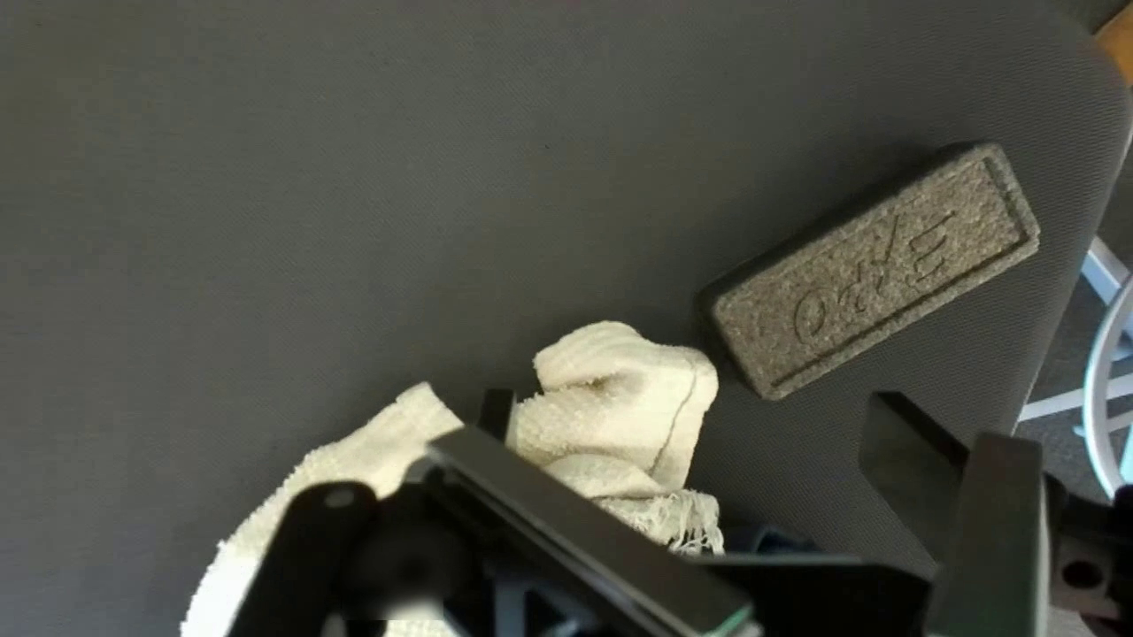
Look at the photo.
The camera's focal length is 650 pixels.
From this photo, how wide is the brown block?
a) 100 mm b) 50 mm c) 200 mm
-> b) 50 mm
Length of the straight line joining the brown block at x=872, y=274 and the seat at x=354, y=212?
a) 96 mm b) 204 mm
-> b) 204 mm
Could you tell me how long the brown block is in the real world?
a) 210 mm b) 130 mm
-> b) 130 mm
